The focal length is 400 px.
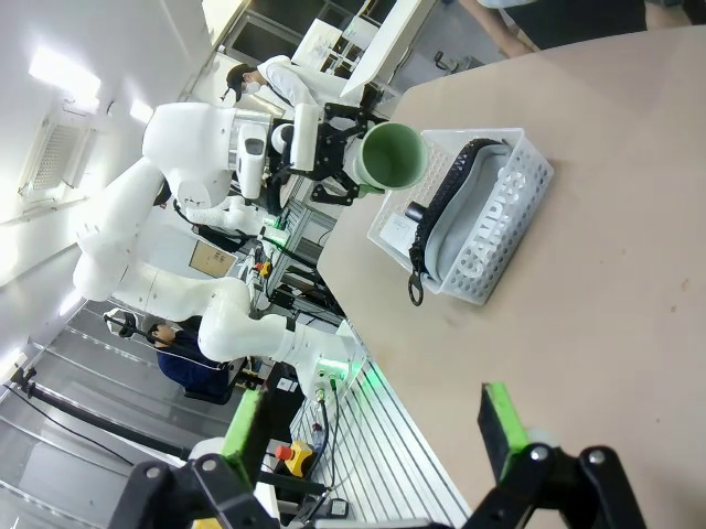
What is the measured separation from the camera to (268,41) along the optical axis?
15.650 feet

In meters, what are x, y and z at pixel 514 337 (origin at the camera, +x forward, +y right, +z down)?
(0.402, 0.173, 0.070)

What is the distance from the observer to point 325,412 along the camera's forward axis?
960 mm

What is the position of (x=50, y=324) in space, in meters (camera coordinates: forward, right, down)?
(3.323, -3.192, 0.545)

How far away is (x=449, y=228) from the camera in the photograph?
464 mm

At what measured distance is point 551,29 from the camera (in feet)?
1.767

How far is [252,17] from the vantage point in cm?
455.7

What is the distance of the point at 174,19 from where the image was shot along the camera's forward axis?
309.1 cm

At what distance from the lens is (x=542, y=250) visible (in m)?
0.415

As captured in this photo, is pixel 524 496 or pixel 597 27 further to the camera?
pixel 597 27

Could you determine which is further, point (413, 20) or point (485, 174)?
point (413, 20)

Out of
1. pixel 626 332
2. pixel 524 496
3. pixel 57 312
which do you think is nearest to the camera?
pixel 524 496

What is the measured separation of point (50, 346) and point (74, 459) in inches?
51.05

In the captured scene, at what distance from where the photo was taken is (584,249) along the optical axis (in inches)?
14.10

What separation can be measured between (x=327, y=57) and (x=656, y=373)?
455.6cm

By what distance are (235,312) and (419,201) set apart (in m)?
0.474

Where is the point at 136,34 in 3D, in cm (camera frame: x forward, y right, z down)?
(257.8, -182.6, -200.1)

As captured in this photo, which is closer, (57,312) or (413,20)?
(413,20)

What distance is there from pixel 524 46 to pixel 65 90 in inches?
107.67

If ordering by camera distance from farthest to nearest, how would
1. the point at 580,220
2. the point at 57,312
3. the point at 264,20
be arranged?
the point at 264,20 > the point at 57,312 > the point at 580,220

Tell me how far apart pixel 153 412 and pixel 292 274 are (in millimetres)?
2526

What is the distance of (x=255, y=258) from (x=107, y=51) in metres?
2.039

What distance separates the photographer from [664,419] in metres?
0.220
